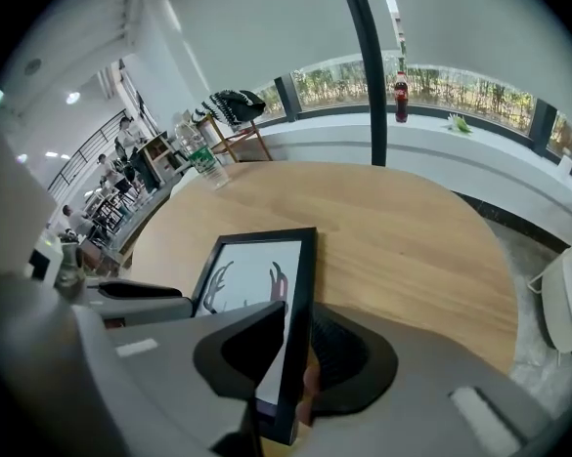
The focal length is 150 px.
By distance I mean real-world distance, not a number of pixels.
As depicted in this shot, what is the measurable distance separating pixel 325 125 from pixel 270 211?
0.771m

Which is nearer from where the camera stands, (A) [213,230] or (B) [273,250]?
(B) [273,250]

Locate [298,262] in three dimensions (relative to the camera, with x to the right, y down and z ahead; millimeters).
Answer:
(13, 34, 147)

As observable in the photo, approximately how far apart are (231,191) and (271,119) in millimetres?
1253

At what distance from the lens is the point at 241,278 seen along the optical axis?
0.522 feet

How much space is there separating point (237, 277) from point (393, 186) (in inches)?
9.91

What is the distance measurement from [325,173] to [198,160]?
31.7 centimetres

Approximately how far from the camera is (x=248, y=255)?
184 millimetres

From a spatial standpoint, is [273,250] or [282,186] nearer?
[273,250]

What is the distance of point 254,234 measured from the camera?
200 mm

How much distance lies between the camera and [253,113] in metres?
0.756

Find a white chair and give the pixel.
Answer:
[570, 307]

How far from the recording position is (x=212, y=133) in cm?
147.1

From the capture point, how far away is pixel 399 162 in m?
0.590

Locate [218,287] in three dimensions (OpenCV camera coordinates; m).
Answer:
(-0.084, 0.073, 0.168)

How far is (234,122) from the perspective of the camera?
2.359 ft

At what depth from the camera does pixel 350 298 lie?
0.392ft

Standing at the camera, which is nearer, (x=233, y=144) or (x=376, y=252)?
(x=376, y=252)
